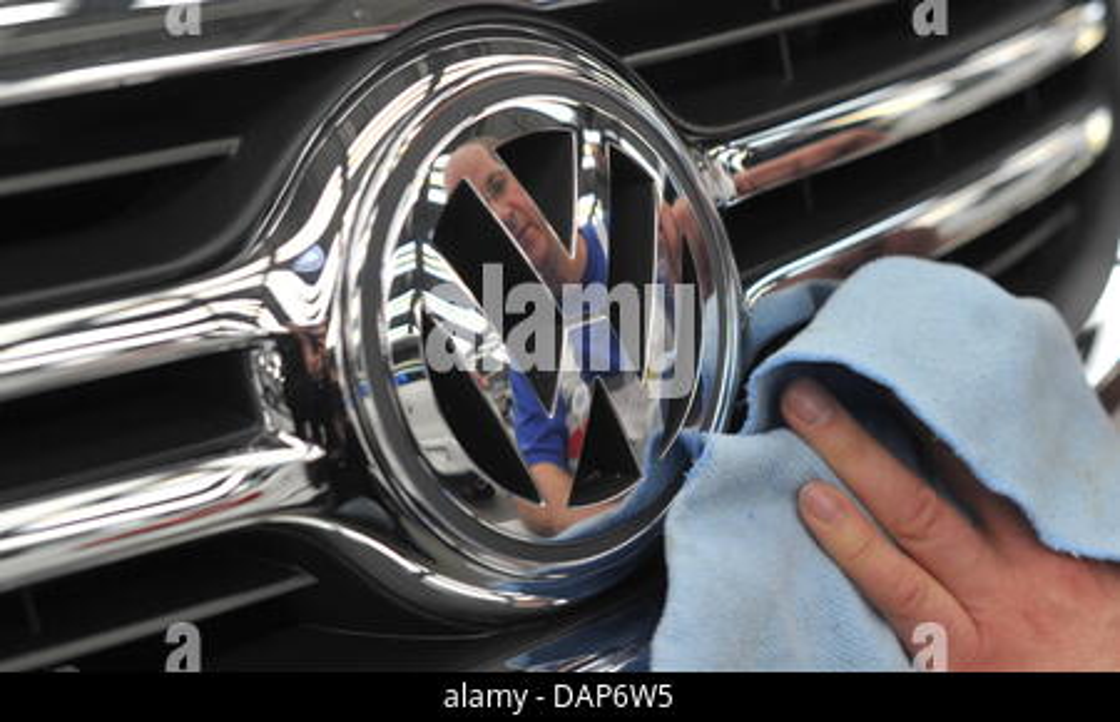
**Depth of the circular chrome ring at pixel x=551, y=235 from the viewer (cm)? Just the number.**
63.5

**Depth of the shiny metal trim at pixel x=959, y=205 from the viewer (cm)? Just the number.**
80.8

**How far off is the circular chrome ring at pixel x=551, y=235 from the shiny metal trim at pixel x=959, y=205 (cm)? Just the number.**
22.1

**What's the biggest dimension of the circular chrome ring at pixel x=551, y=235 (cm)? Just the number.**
15.7

